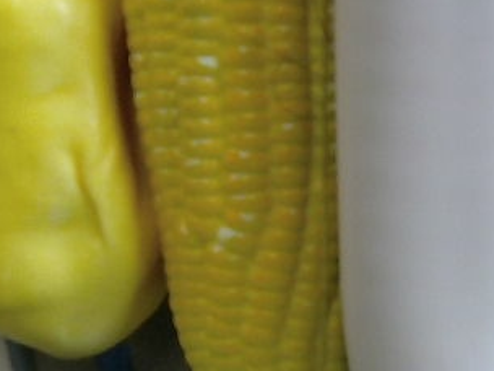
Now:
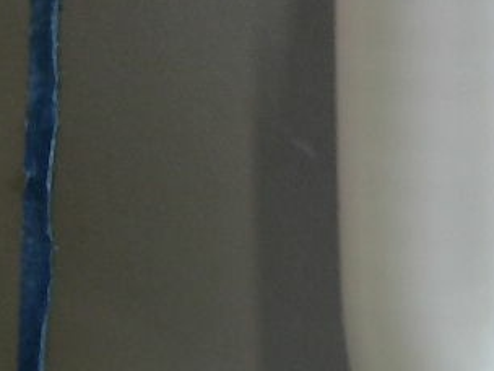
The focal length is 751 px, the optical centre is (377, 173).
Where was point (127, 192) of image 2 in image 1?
hidden
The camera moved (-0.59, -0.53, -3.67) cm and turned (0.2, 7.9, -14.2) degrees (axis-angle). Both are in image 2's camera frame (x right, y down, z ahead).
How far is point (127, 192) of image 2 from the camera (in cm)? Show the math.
Match in image 1: hidden, so can't triangulate
Depth ≈ 22.3 cm
